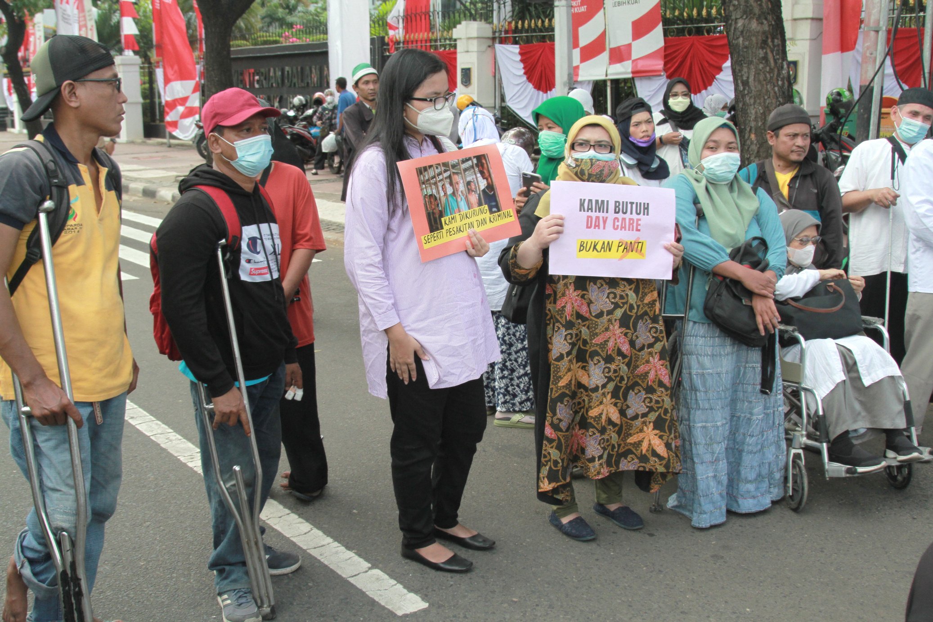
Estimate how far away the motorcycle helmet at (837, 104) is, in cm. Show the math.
Edges: (839, 87), (839, 117)
Actual size ≈ 30.3 cm
Apparent size = 117 - 87 = 30 px
Focal length ≈ 850 px
Distance = focal length · actual size / apparent size = 850 · 30.3 / 30 = 858.5 cm
